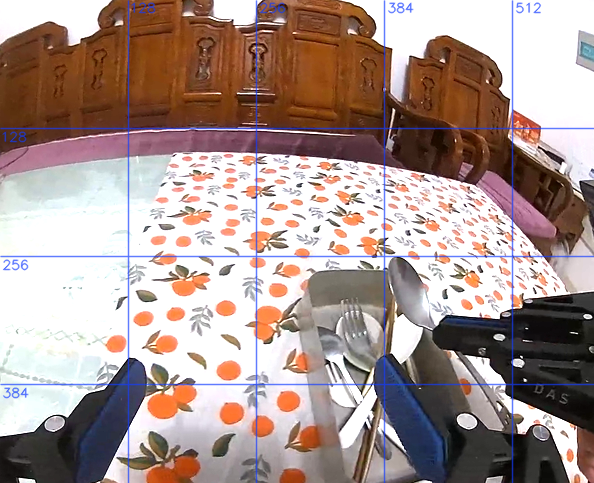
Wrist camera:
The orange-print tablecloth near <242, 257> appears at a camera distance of 38 centimetres.
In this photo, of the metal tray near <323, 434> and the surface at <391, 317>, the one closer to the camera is the metal tray near <323, 434>.
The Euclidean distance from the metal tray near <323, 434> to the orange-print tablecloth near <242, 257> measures 24 centimetres.
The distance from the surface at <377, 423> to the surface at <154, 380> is 20 centimetres.
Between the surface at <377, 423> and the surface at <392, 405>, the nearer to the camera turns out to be the surface at <392, 405>.
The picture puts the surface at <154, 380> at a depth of 23 centimetres.
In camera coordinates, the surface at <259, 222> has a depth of 44 centimetres.
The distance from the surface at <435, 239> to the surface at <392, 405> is 45 centimetres.
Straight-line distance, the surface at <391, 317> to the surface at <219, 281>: 19 centimetres.
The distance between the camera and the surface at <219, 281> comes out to 34 centimetres.
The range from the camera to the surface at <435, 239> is 49 centimetres.
